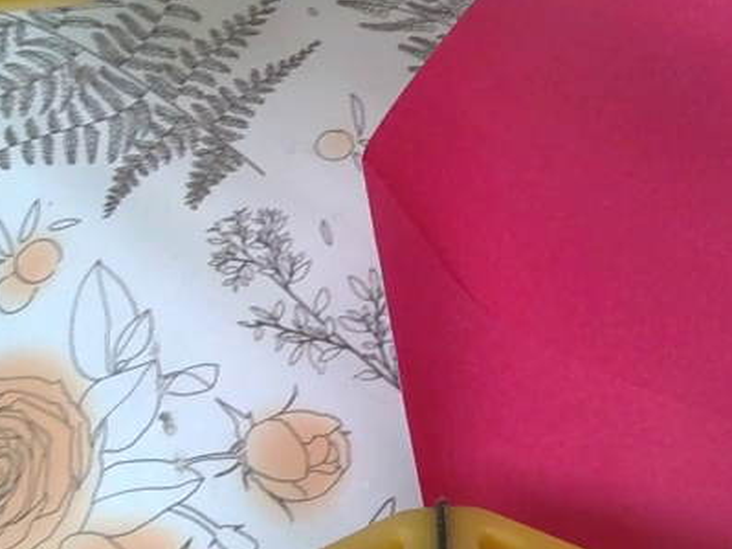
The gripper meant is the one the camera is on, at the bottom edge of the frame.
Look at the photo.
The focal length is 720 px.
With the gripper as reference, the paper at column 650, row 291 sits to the right.
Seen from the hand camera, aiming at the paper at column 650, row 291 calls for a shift up.
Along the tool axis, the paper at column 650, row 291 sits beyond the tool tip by 0.042 m.
